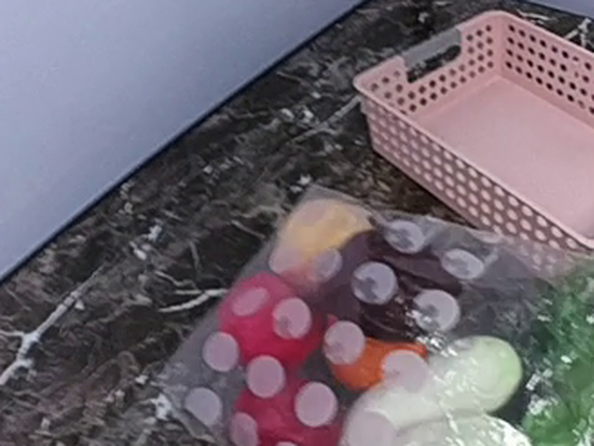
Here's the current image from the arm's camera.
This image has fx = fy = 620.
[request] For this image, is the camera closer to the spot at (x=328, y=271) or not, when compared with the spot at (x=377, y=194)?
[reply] yes
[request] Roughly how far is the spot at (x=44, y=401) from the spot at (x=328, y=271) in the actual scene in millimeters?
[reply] around 281 millimeters
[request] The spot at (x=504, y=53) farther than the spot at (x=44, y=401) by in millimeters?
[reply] around 163 millimeters
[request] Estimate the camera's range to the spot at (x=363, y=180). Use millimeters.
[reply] around 601 millimeters
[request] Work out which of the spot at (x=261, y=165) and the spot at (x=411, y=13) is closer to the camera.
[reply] the spot at (x=261, y=165)
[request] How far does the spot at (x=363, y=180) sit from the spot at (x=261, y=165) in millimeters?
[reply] around 110 millimeters
